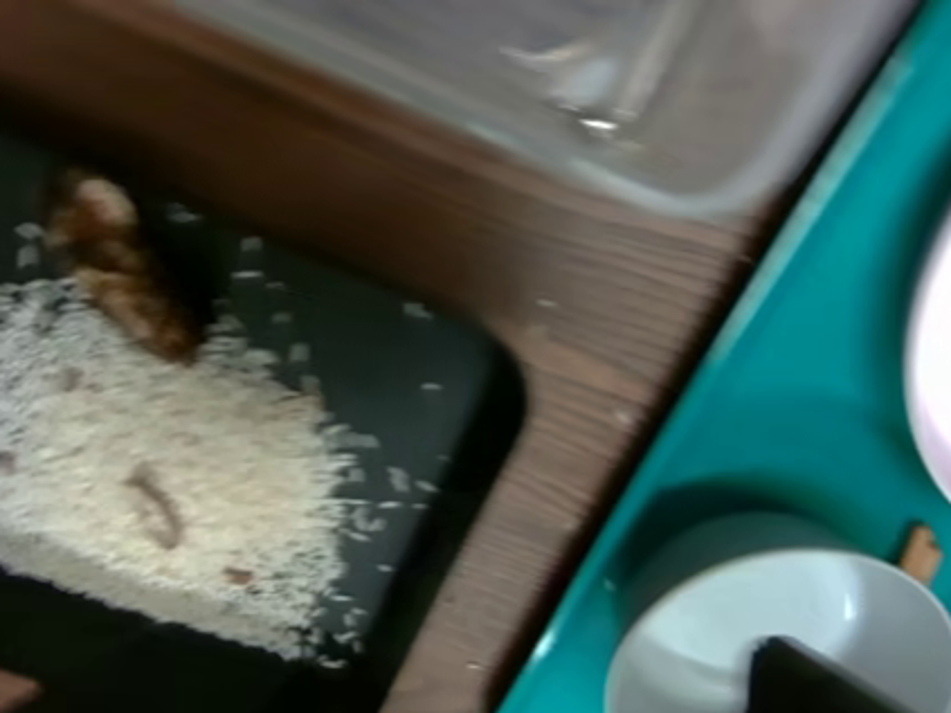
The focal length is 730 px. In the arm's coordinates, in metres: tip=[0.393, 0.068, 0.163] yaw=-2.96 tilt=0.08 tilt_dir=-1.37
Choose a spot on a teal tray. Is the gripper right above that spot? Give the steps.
Teal tray: at (785, 430)
Going straight down, the gripper lands at: (465, 325)
Offset right in the image ≈ 0.116 m
Offset up in the image ≈ -0.038 m
Image right, in the arm's axes = (cos(yaw), sin(yaw)) = (cos(-2.96), sin(-2.96)) = (-0.984, -0.181)
Image up, in the arm's axes = (-sin(yaw), cos(yaw)) = (0.181, -0.984)
Move = offset right × image right + offset up × image up = 0.116 × (-0.984, -0.181) + (-0.038) × (0.181, -0.984) = (-0.121, 0.016) m
New position = tip + move = (0.393, 0.068) + (-0.121, 0.016) = (0.272, 0.084) m
Distance to move = √((-0.121)² + 0.016²) = 0.122 m
Lined up (within 0.02 m)? 0.122 ≥ 0.02, so no
